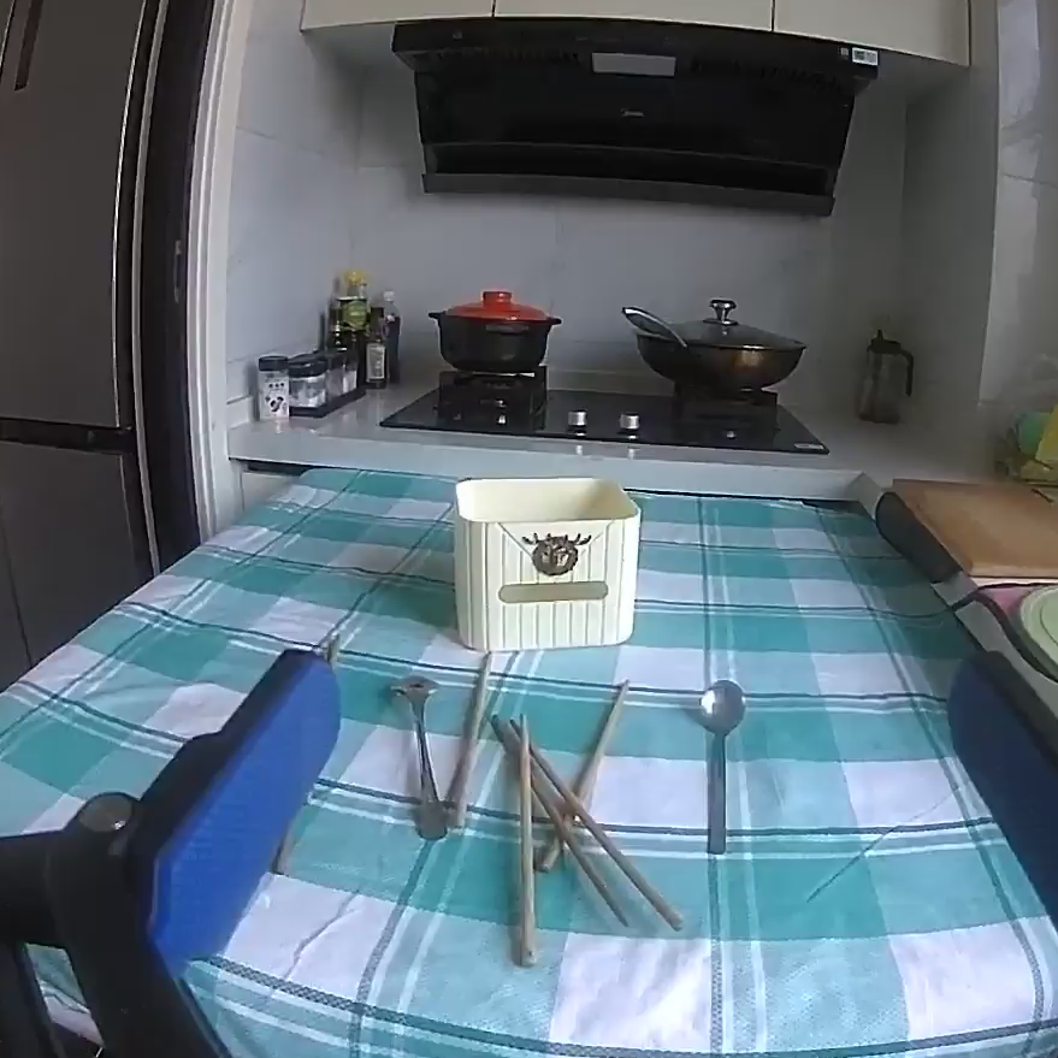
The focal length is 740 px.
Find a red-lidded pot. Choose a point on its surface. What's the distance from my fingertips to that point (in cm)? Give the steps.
Where the fingertips would meet: at (648, 639), depth ≈ 12.9 cm
Red-lidded pot: at (490, 334), depth ≈ 132.0 cm
Ahead = object depth − fingertip depth = 132.0 − 12.9 = 119.1 cm
Right of the fingertips ≈ -27.6 cm
Down from the fingertips ≈ -22.1 cm
Straight-line distance = √(ahead² + right² + down²) = √(119.1² + (-27.6)² + (-22.1)²) = 124.2 cm
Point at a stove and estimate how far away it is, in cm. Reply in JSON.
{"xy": [471, 403], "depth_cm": 134.5}
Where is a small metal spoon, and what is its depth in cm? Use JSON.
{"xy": [725, 703], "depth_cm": 55.4}
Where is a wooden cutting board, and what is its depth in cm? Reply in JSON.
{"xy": [999, 529], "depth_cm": 80.1}
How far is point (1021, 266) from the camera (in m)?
1.133
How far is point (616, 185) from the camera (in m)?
1.530
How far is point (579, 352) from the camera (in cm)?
166.6
